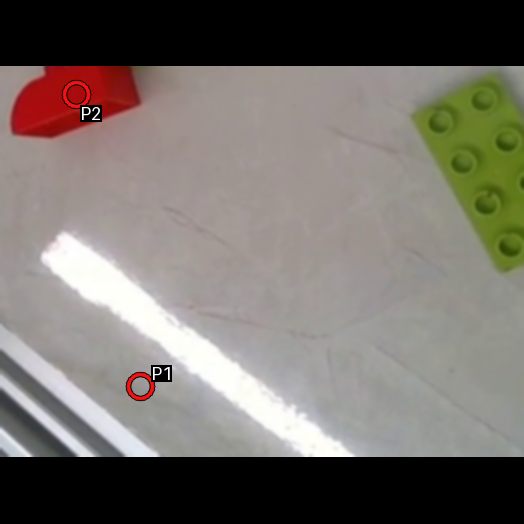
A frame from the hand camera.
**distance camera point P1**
Approximately 33.5 centimetres.

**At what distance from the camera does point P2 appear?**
29.5 centimetres from the camera.

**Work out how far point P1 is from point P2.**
It's about 12.9 centimetres.

